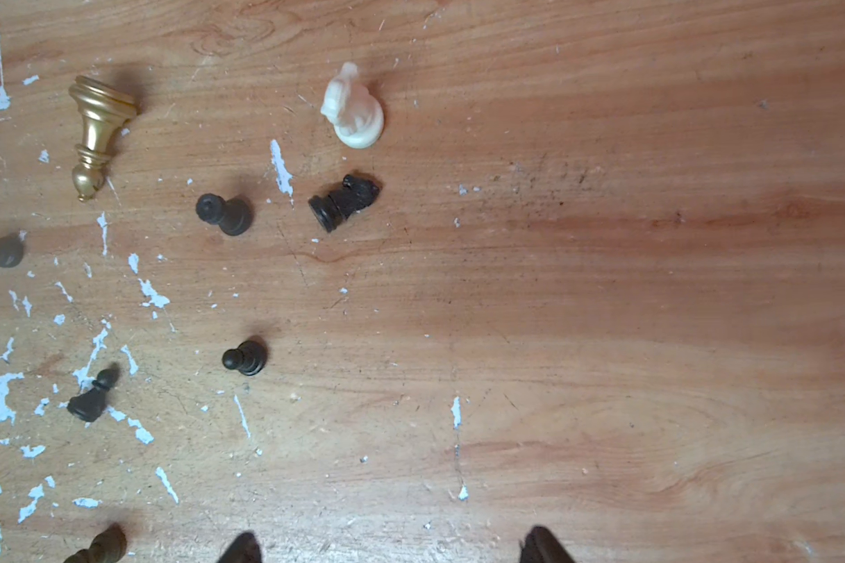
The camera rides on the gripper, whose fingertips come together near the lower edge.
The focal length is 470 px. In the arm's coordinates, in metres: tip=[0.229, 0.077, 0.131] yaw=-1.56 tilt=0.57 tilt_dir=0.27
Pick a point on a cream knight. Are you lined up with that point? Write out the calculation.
Cream knight: at (353, 107)
Where the gripper would land: (440, 433)
Gap right in the picture ≈ -0.036 m
Gap up in the picture ≈ 0.133 m
Picture right, in the arm's axes = (cos(yaw), sin(yaw)) = (cos(-1.56), sin(-1.56)) = (0.011, -1.000)
Picture up, in the arm's axes = (-sin(yaw), cos(yaw)) = (1.000, 0.011)
Move = gap right × picture right + gap up × picture up = -0.036 × (0.011, -1.000) + 0.133 × (1.000, 0.011) = (0.133, 0.037) m
Target = tip + move = (0.229, 0.077) + (0.133, 0.037) = (0.362, 0.114) m
Length of the move = √(0.133² + 0.037²) = 0.138 m
Lined up (within 0.02 m)? 0.138 ≥ 0.02, so no
